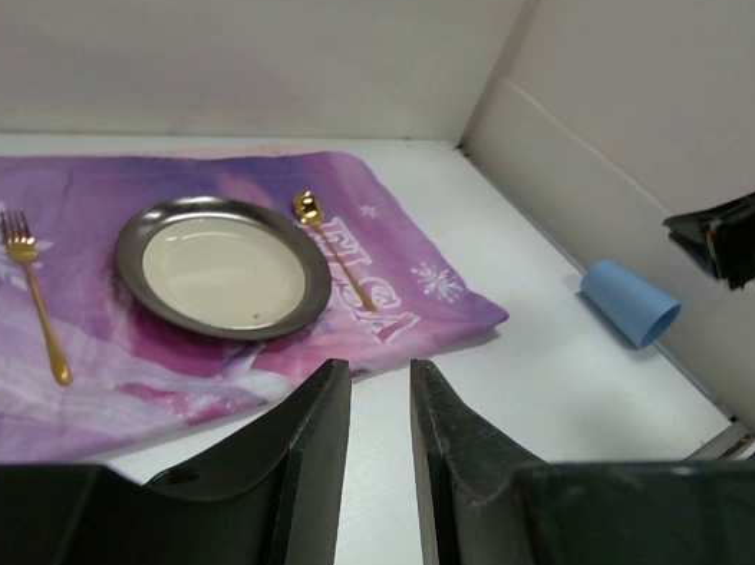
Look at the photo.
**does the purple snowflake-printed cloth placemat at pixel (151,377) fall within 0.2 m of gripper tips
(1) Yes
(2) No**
2

